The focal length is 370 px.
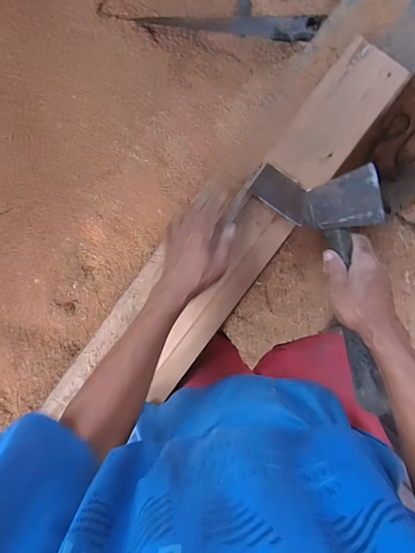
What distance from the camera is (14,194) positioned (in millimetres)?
794

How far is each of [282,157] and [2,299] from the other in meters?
0.772

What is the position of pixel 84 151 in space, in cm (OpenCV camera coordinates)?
(-28.1, -28.6, 81.0)

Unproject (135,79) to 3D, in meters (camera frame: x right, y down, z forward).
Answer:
(-0.157, -0.431, 0.769)

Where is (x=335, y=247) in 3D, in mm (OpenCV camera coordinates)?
(176, -42, 517)

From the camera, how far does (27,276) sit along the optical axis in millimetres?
918

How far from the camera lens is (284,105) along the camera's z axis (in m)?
0.616

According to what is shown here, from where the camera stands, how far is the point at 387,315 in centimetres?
46.7

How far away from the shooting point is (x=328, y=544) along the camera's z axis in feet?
0.855

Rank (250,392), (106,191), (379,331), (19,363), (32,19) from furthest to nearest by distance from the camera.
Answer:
(19,363), (106,191), (32,19), (250,392), (379,331)

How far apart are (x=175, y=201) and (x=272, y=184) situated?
0.275m

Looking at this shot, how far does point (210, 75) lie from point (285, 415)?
730 millimetres

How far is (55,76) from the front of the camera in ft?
2.382

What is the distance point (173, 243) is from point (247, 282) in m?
0.146

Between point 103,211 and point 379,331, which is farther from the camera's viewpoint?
point 103,211

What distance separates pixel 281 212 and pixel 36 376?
0.746 metres

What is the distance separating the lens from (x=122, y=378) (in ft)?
1.416

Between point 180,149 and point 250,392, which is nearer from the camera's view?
point 250,392

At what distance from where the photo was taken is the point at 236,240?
0.590 m

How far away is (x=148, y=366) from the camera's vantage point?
0.460 metres

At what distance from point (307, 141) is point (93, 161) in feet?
1.610

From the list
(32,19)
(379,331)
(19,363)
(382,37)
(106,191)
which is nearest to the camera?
(379,331)

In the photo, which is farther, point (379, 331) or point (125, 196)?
point (125, 196)
